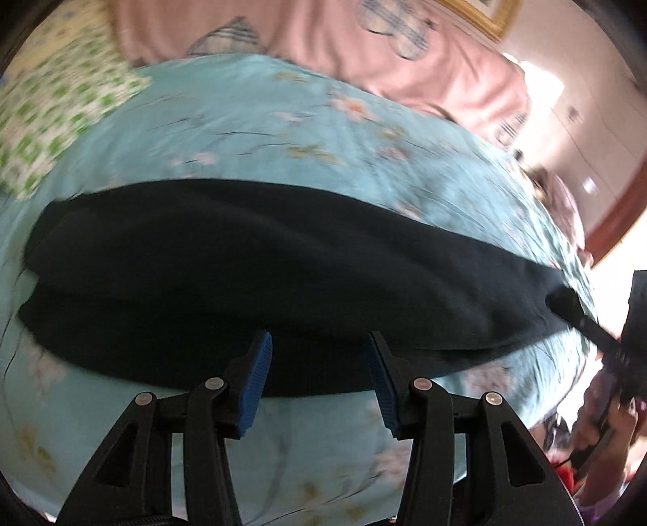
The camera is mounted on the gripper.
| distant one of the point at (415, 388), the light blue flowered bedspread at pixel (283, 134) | the light blue flowered bedspread at pixel (283, 134) |
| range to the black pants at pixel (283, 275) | 7 in |
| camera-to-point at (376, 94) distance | 20 in |
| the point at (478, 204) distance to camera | 14 in |
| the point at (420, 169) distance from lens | 14 in |
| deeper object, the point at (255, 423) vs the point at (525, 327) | the point at (525, 327) |
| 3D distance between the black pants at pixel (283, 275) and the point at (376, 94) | 23 in |
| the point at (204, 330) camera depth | 6 in |
